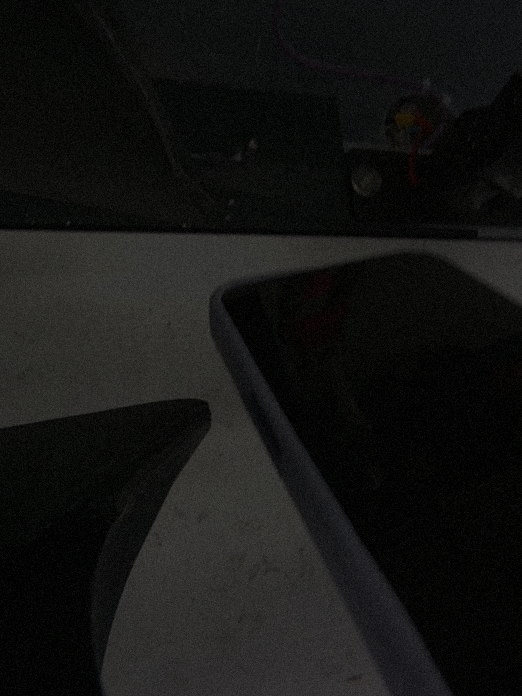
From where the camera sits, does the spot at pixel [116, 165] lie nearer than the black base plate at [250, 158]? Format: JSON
{"result": true}
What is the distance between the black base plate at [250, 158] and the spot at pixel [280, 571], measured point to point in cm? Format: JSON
{"result_cm": 33.1}
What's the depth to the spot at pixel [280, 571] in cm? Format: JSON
{"result_cm": 37.3}
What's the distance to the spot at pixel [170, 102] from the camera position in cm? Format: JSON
{"result_cm": 39.9}
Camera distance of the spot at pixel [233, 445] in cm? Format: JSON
{"result_cm": 37.6}
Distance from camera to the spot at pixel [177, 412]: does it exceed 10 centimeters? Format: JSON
{"result": true}
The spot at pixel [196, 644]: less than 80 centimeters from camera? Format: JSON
{"result": true}
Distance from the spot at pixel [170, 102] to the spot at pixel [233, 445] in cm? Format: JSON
{"result_cm": 28.6}
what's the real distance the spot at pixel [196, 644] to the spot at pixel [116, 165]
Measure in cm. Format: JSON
{"result_cm": 34.9}
